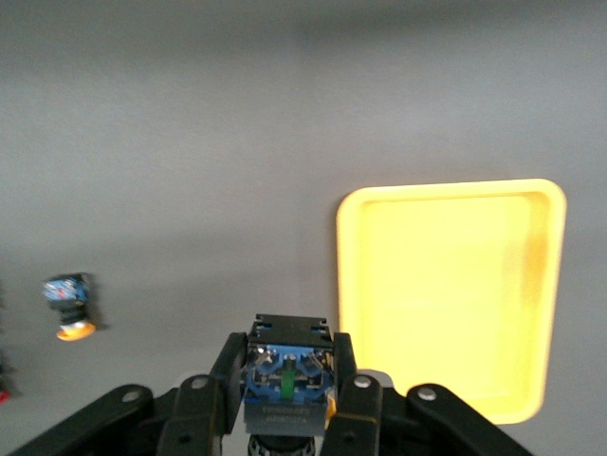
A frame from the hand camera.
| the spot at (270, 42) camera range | 40.8 centimetres |
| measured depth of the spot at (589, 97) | 42.5 centimetres |
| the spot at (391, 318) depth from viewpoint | 48.7 centimetres |
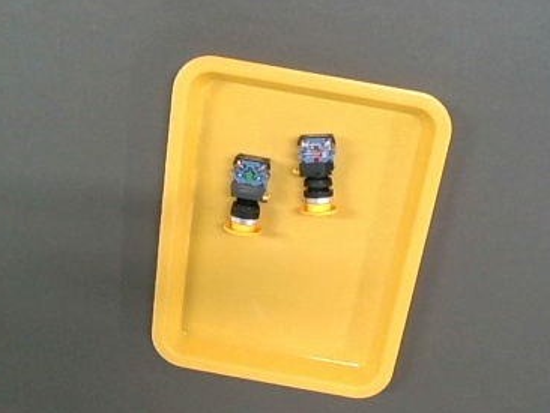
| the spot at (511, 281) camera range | 60.5 centimetres |
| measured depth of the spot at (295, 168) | 59.7 centimetres |
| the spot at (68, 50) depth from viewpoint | 59.6 centimetres |
